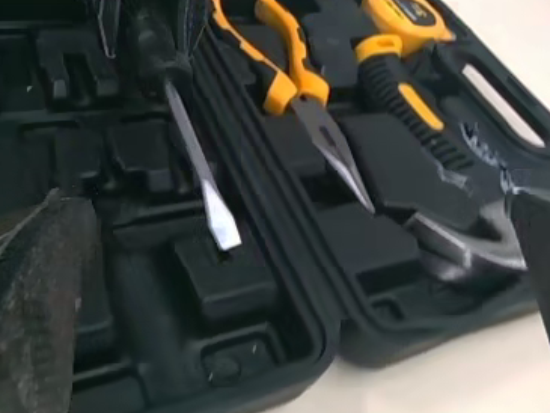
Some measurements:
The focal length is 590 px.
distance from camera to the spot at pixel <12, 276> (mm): 68
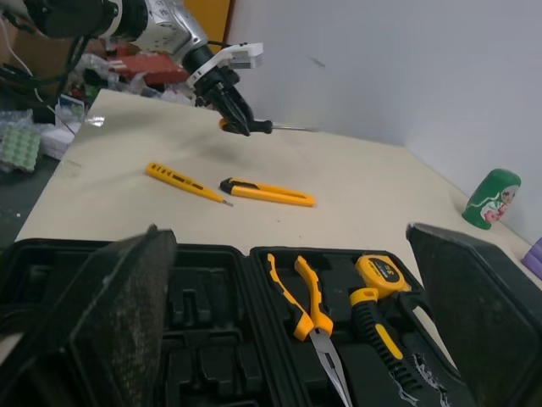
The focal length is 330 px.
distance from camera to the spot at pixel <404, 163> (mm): 774
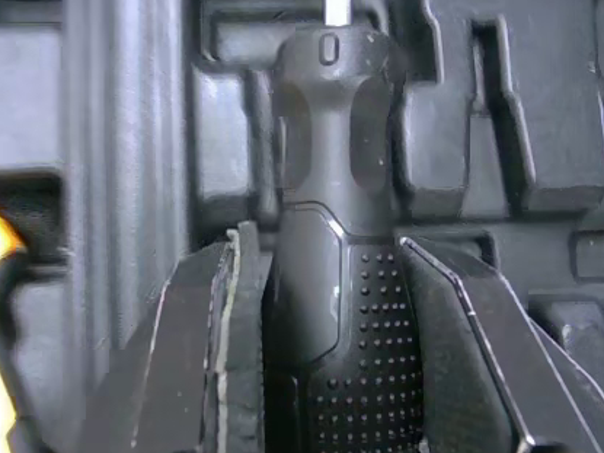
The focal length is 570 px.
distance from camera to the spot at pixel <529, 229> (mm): 137
